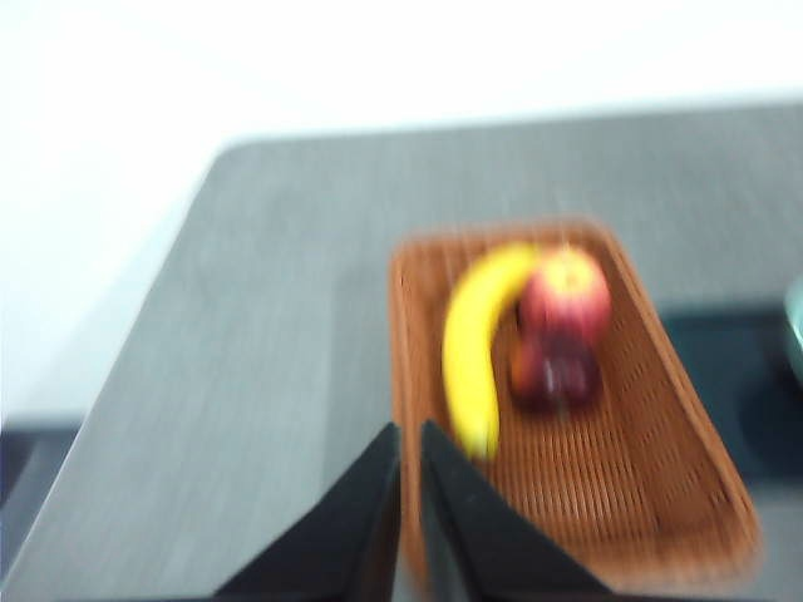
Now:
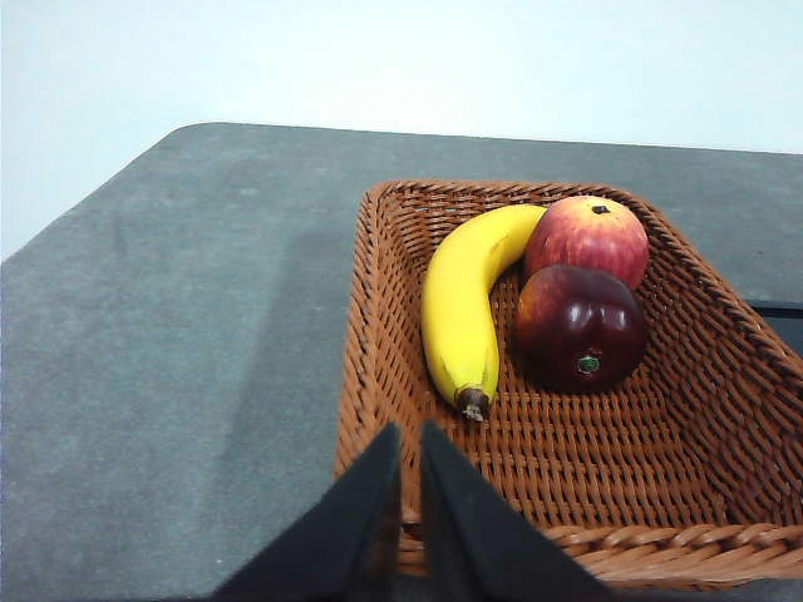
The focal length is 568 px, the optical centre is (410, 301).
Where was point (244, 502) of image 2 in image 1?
hidden
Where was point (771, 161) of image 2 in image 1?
[755, 121]
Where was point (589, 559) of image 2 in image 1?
hidden
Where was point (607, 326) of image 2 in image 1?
[569, 389]
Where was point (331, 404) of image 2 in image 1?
hidden
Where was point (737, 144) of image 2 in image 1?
[725, 104]
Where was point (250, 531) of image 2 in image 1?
hidden
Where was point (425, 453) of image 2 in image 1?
on the gripper
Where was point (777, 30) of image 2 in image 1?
out of view
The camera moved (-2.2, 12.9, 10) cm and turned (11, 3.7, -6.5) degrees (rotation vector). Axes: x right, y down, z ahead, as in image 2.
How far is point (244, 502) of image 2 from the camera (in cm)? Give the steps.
In image 1: hidden, so can't triangulate
Depth ~ 24.1 cm
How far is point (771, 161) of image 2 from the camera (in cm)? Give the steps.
In image 1: (755, 121)
Lens distortion: small
Corrected for the turn = (755, 121) rotated by (-11, -3.7, 6.5) degrees = (707, 274)
Parallax in y = 274 - 161 = 113 px
Pixels from centre = 274 - 301 = -27 px
Depth = (focal length * move down - pixels from centre * move ahead) / parallax = (568 * 12.9 - (-27) * 10) / 113 = (7327.2 - (-270)) / 113 = 7597.2 / 113 = 67.2 cm
